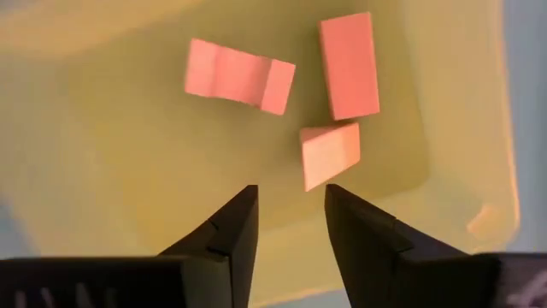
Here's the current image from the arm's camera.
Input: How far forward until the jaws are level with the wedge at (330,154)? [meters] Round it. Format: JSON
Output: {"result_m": 0.07}
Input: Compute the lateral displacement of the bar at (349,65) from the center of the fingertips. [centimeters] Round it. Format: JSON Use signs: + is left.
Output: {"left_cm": -4}
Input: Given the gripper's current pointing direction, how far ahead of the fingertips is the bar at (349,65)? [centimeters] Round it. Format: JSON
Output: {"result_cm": 8}
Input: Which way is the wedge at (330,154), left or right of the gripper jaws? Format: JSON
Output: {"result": "right"}
